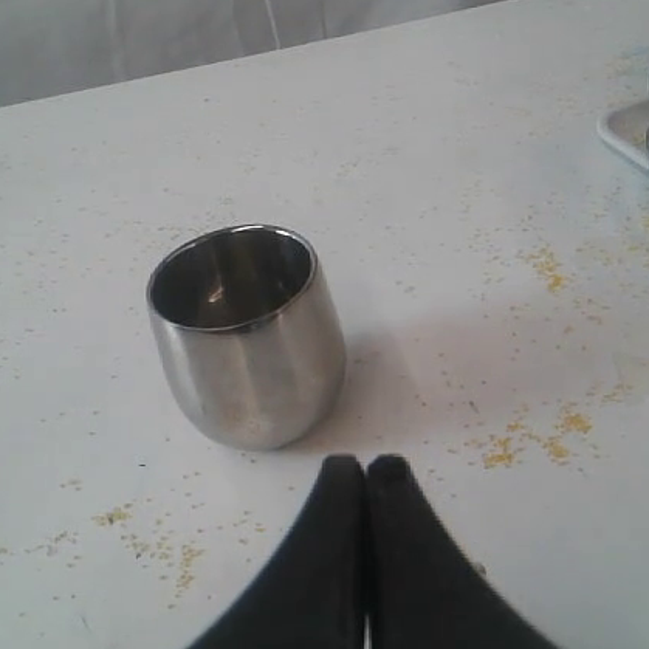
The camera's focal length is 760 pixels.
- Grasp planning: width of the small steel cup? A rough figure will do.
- 3 in
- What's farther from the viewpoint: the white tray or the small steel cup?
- the white tray
